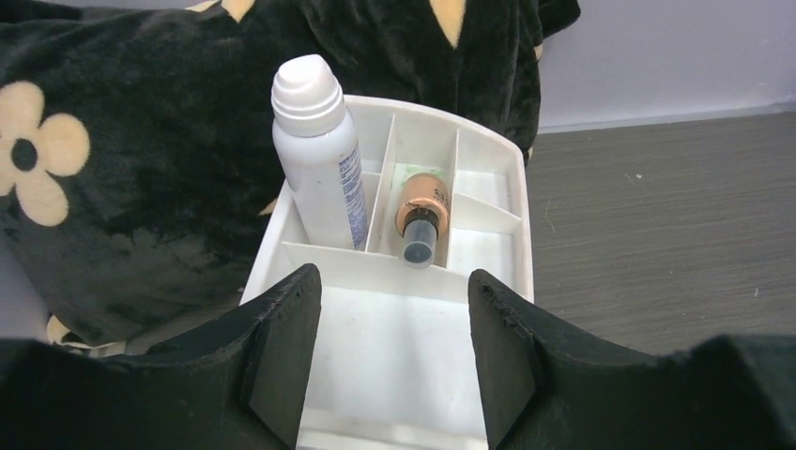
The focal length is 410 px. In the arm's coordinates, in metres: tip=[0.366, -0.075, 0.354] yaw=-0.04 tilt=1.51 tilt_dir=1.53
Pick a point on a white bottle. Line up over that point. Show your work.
White bottle: pixel (316, 142)
Spot straight below the gripper: (392, 380)
Error right in the picture ≈ -0.037 m
Error up in the picture ≈ 0.075 m
Picture right, in the arm's axes = (cos(yaw), sin(yaw)) = (cos(-0.04), sin(-0.04)) = (0.999, -0.040)
Picture up, in the arm's axes = (-sin(yaw), cos(yaw)) = (0.040, 0.999)
Move = error right · picture right + error up · picture up = -0.037 · (0.999, -0.040) + 0.075 · (0.040, 0.999) = (-0.034, 0.076) m
New position = tip + move = (0.366, -0.075) + (-0.034, 0.076) = (0.332, 0.001) m
Distance to move = √((-0.034)² + 0.076²) = 0.083 m
Lined up before moving (within 0.02 m)? 0.083 ≥ 0.02, so no
